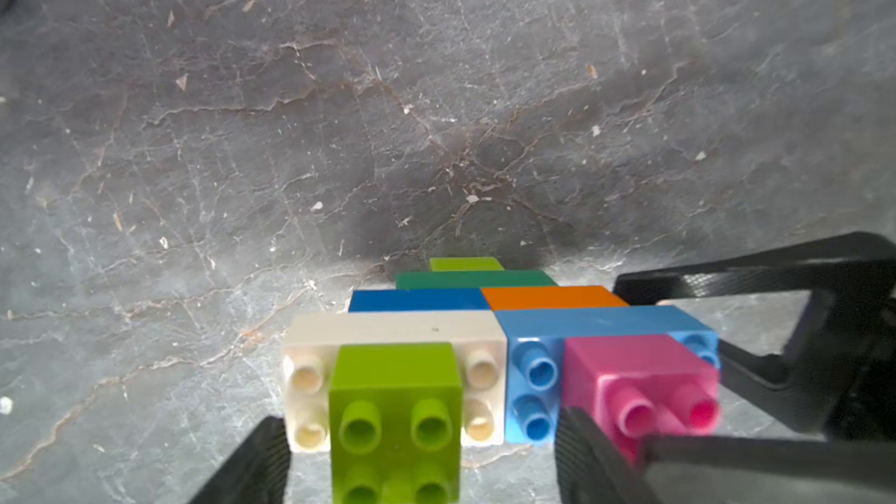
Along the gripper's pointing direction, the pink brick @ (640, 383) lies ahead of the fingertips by 10 millimetres.
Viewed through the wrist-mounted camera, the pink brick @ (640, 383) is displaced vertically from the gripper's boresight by 7 millimetres up.
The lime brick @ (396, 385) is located 14 millimetres from the end effector's fingertips.
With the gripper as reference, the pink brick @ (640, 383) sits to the right.
